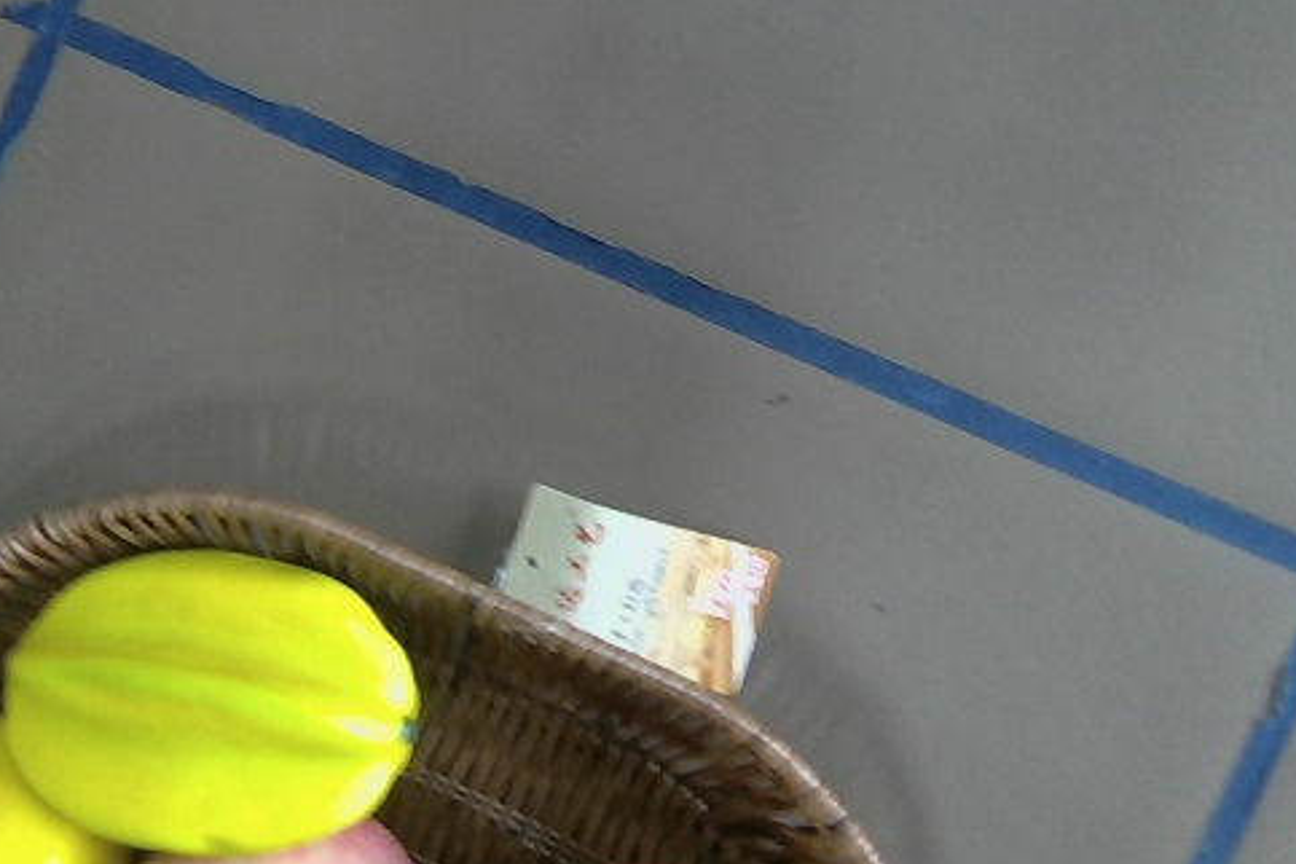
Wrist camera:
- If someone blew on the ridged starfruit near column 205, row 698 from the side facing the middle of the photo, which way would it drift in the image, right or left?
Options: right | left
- left
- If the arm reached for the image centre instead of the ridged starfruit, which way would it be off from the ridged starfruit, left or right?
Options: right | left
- right
